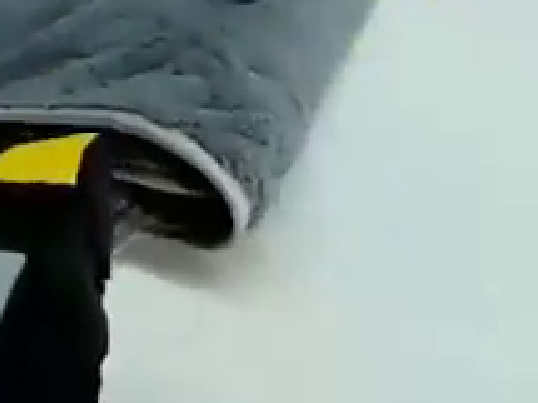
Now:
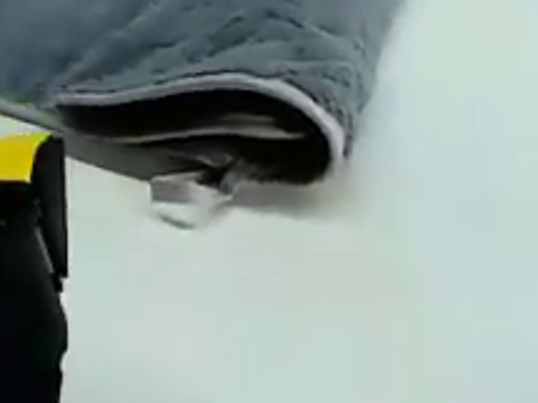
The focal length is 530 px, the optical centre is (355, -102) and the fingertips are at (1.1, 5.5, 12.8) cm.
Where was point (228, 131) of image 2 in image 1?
[122, 176]
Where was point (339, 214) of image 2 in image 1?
[243, 285]
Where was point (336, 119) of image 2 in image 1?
[241, 187]
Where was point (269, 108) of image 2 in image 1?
[166, 160]
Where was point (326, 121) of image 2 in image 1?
[229, 187]
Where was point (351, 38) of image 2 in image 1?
[283, 83]
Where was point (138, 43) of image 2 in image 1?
[54, 49]
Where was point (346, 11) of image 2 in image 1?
[285, 47]
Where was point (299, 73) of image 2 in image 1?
[204, 126]
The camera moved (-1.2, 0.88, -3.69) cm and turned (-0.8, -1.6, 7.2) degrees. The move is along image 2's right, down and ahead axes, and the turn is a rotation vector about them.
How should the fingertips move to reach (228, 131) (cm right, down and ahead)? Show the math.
Same point in image 1: (122, 176)
Lens distortion: too large to triangulate
Estimated depth ≈ 18.5 cm
Right of the camera ≈ -4.9 cm
Down from the camera ≈ 8.9 cm
Offset = (right, down, depth) − fingertips = (-4.9, 8.9, 18.5) − (1.1, 5.5, 12.8) = (-6.0, 3.4, 5.7) cm
If I closed now, would that point be between the fingertips? no
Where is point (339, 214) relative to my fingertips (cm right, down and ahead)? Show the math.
Same point in image 1: (243, 285)
Lens distortion: too large to triangulate
Estimated depth ≈ 17.1 cm
Right of the camera ≈ -0.6 cm
Down from the camera ≈ 11.7 cm
Offset = (right, down, depth) − fingertips = (-0.6, 11.7, 17.1) − (1.1, 5.5, 12.8) = (-1.7, 6.2, 4.3) cm
If I closed now, would that point be between the fingertips? no
